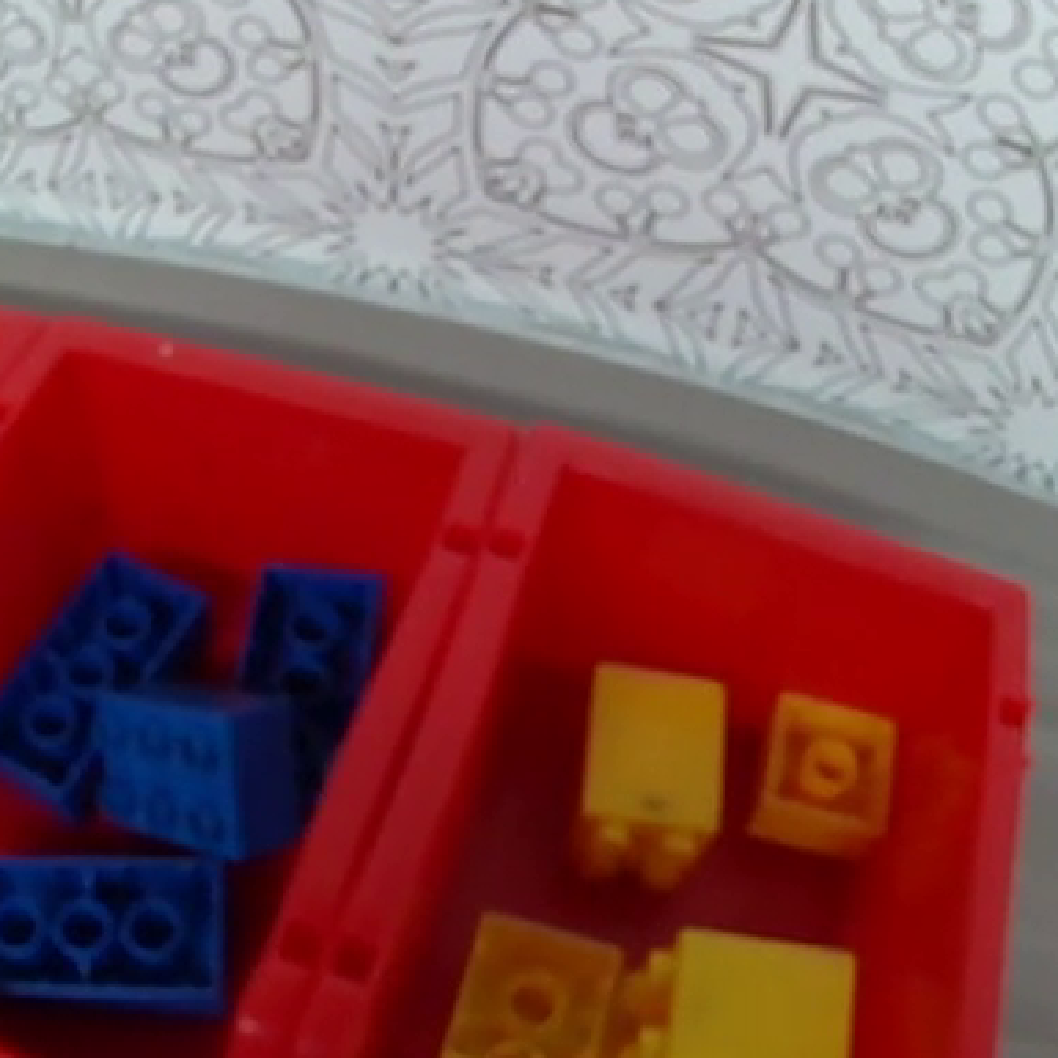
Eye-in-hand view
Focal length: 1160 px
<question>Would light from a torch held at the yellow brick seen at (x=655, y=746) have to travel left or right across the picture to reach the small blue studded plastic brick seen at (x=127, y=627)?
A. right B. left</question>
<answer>B</answer>
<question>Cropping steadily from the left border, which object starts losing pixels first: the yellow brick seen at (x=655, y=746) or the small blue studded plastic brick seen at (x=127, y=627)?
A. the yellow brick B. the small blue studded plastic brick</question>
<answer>B</answer>
